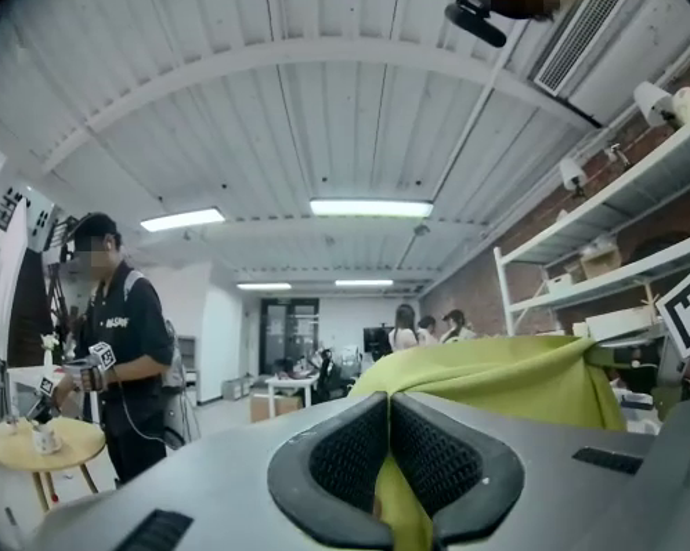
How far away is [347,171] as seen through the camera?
2105 millimetres

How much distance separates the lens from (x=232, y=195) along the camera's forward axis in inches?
95.60

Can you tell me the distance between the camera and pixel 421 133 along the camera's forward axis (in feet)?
5.178

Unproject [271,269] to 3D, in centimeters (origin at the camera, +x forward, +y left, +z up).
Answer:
(488.0, 170.5, 13.7)

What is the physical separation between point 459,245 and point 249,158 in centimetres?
345.9

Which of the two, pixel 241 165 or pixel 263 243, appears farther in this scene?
pixel 263 243

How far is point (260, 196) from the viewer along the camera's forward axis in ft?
8.164

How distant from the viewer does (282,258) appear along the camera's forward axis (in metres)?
4.297

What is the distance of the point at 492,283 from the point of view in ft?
8.290

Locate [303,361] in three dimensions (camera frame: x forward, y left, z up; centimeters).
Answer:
(372.3, 80.0, -156.8)

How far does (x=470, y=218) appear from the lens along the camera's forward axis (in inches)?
105.94

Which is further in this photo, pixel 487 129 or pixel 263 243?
pixel 263 243

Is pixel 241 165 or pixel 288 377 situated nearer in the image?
pixel 241 165

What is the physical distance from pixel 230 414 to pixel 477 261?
4900 millimetres

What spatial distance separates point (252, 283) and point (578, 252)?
17.526 ft

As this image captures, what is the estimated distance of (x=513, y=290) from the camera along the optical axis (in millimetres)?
2081

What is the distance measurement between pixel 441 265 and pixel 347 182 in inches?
126.00

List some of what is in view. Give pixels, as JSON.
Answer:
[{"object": "cloth", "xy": [502, 372]}]
